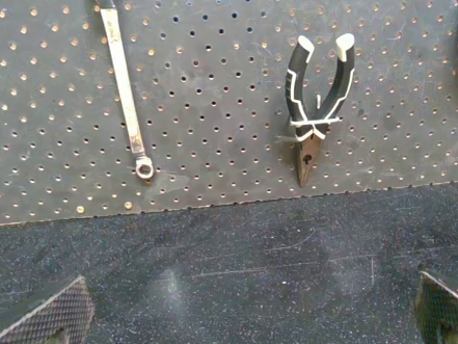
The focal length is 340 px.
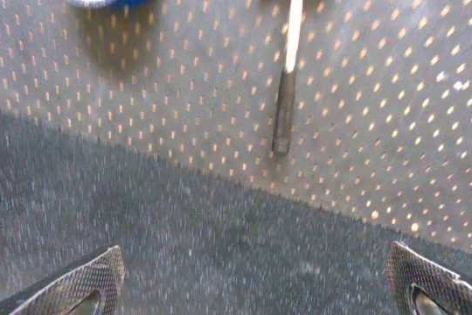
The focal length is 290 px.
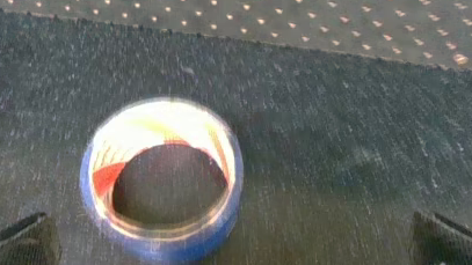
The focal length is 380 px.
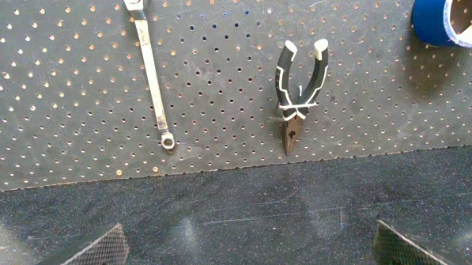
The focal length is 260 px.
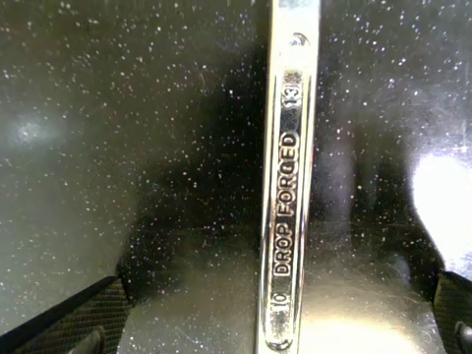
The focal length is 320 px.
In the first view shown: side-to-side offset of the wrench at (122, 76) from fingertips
I need to move sideways to line up with the wrench at (122, 76), and the move is 126 millimeters left.
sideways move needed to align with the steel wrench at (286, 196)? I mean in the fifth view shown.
For the fingers to line up with the steel wrench at (286, 196), the hand should shift 4 millimeters right.
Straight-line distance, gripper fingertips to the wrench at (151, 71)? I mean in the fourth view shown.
Measured from the fingertips, the wrench at (151, 71) is 265 millimeters away.
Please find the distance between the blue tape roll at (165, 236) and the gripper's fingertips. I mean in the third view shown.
The blue tape roll at (165, 236) sits 111 millimeters from the gripper's fingertips.
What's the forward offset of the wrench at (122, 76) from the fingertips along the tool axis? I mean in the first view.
Counting only the direction the gripper points, the wrench at (122, 76) is ahead of the jaw tips by 233 millimeters.
